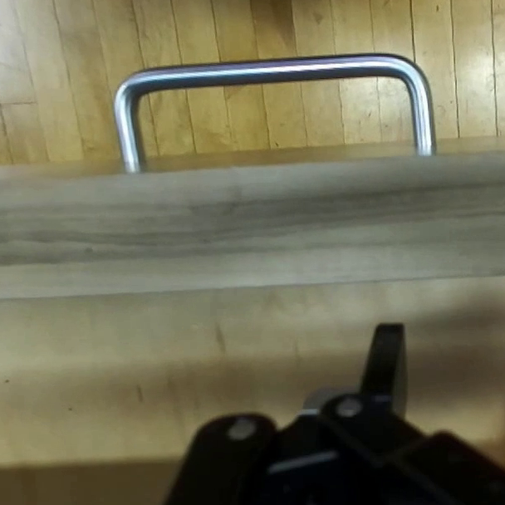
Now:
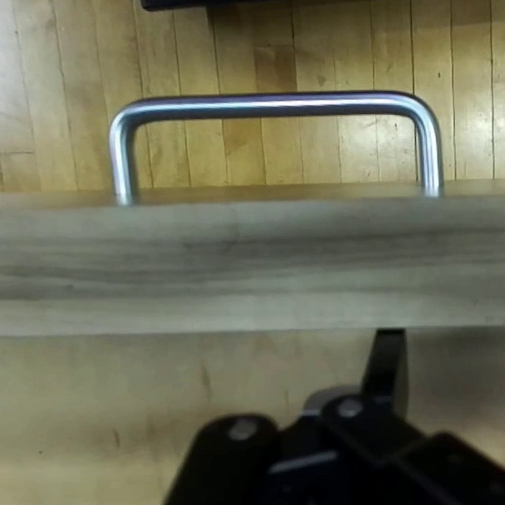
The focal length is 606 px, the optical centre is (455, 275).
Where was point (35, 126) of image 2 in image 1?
[34, 76]
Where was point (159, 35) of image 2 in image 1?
out of view
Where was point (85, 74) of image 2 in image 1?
[80, 20]
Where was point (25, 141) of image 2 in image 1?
[25, 92]
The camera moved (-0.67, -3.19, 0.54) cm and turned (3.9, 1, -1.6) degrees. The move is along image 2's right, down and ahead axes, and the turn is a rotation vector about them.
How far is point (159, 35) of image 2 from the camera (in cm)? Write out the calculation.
Same point in image 1: out of view, so can't triangulate
Depth: about 90.1 cm
